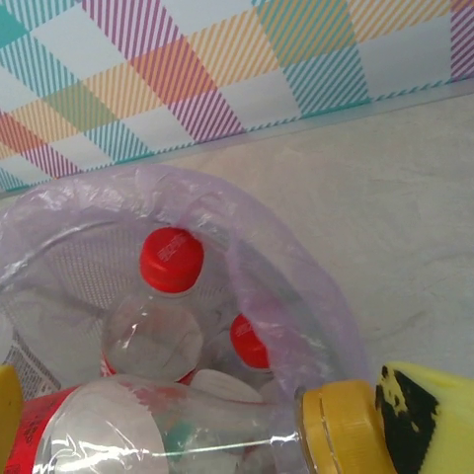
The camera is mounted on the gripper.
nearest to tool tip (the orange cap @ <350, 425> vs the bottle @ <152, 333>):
The orange cap
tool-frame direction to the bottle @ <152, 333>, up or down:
Down
